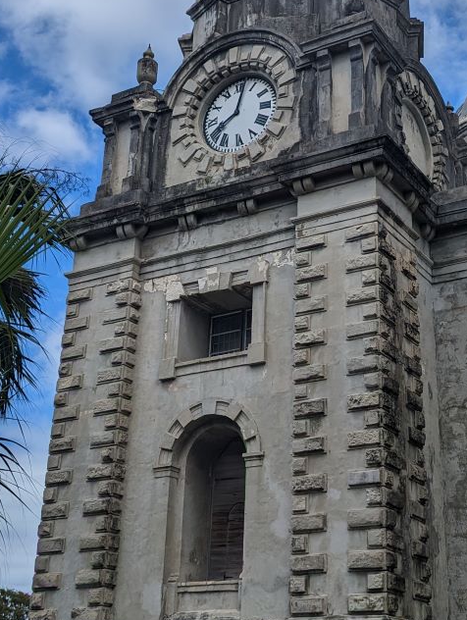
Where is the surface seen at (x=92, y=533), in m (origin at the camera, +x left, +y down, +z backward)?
(2.36, 3.76, -17.70)

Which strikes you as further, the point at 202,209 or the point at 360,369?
the point at 202,209

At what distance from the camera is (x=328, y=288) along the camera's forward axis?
16.7 meters

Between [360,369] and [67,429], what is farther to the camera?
[67,429]

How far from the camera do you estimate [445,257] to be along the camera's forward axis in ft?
62.0

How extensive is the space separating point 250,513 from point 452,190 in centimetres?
735

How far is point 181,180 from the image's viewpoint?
65.2 ft

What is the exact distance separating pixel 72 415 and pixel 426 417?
638 cm

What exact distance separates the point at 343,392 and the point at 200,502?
149 inches

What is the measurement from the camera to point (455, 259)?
18785 millimetres

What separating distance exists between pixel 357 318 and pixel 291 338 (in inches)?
55.4

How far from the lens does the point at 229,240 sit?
18508 mm

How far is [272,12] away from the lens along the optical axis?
2071cm

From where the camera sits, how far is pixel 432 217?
18.8 meters

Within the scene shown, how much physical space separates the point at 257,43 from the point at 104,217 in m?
4.56

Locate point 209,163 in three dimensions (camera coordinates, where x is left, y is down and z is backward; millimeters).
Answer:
(459, -2833, -19576)

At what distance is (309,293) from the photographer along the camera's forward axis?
16893mm

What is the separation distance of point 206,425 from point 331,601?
4192 mm

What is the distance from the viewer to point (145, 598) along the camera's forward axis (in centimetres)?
1713

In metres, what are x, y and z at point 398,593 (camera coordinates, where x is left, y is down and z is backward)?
(-2.40, 4.08, -14.91)
